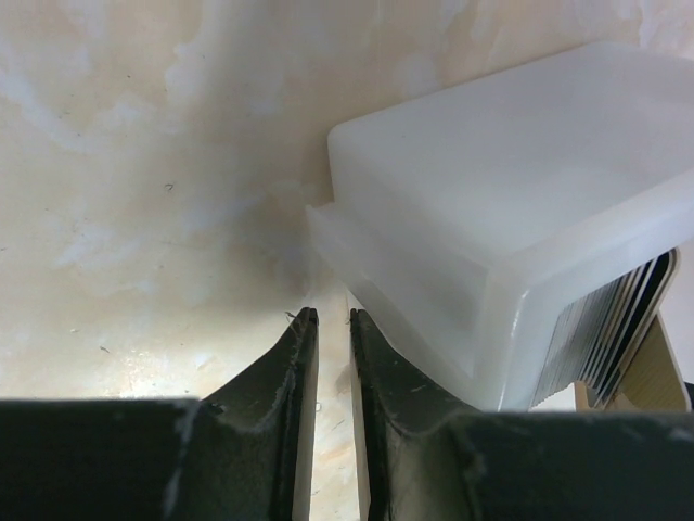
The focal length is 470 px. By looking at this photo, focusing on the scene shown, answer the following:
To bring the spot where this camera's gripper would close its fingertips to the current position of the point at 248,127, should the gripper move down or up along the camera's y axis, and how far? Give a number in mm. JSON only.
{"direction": "up", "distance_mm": 51}

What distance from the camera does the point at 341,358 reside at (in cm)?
17.9

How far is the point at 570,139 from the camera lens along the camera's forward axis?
9.8 cm

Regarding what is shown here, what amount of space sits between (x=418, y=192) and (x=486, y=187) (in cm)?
1.3

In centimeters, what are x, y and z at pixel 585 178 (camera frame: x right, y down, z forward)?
(4.3, -1.5, 8.5)

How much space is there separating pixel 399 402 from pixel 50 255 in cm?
8.5

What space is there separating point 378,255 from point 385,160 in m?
0.022

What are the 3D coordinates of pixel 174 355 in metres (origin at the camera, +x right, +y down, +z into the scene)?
(-0.052, 0.029, 0.139)

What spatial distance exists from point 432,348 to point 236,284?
65mm

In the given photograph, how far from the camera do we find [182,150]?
0.353ft

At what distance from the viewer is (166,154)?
0.348ft

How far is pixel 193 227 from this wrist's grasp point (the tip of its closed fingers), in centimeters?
5.4

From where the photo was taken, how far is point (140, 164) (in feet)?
0.343

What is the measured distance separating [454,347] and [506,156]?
0.131 feet

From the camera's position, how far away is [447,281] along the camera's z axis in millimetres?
84

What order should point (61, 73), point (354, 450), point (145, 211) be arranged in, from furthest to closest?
point (354, 450) → point (145, 211) → point (61, 73)

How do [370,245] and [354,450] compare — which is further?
[354,450]

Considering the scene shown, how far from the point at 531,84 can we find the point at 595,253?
74mm

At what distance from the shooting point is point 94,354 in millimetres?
126

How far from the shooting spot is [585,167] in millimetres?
88

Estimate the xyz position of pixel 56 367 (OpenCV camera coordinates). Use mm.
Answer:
(-78, 29, 122)

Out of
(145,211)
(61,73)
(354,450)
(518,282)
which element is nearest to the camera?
(518,282)

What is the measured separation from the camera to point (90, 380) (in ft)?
0.426

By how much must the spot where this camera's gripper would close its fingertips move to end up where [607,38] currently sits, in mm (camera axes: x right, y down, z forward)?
(90, -92, 5)

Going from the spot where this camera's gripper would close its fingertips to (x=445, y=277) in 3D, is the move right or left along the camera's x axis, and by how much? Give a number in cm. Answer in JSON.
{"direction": "right", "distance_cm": 2.2}

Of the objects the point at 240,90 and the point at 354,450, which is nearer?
the point at 240,90

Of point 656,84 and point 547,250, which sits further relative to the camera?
point 656,84
